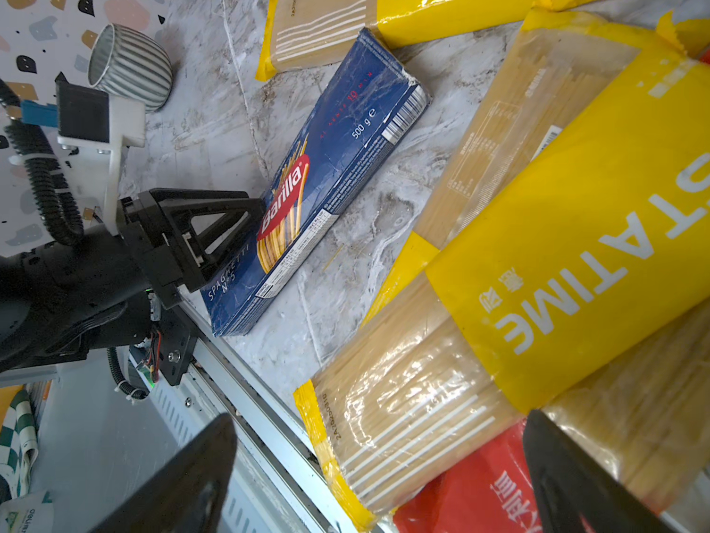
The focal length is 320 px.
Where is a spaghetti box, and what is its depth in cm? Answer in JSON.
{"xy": [372, 103], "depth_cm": 22.5}
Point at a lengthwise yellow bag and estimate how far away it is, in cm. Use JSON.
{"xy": [416, 4], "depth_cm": 22.2}
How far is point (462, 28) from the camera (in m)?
0.223
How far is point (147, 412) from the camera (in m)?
0.397
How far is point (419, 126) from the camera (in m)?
0.243
